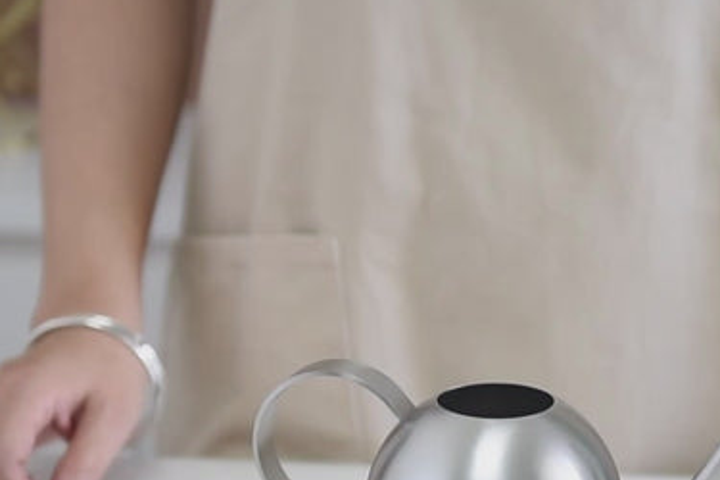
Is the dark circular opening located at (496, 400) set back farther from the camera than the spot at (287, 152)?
No.

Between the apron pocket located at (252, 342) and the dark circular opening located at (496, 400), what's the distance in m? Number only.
0.36

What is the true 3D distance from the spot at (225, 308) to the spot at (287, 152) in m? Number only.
0.10

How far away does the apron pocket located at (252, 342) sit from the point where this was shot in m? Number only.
1.28

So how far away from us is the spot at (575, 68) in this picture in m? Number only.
1.23

